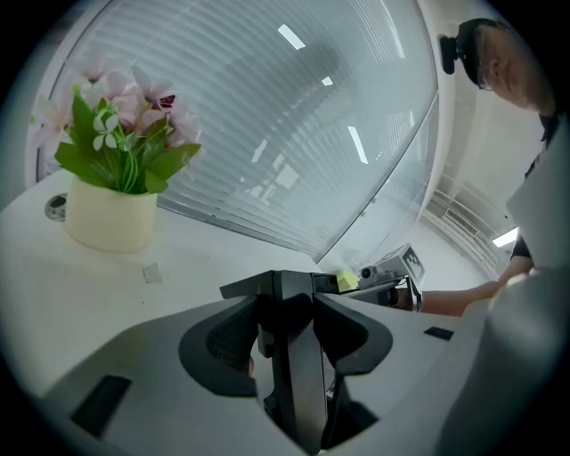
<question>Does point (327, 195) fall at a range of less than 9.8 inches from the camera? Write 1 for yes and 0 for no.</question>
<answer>0</answer>
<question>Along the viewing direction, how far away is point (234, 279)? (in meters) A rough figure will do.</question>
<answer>0.23 meters</answer>
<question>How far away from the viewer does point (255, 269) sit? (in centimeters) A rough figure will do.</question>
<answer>29 centimeters</answer>
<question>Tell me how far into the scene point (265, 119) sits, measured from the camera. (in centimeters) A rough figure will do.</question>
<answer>25 centimeters</answer>
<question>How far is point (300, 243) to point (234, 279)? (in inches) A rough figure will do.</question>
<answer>15 inches</answer>
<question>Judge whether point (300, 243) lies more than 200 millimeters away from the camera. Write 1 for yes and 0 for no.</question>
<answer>1</answer>
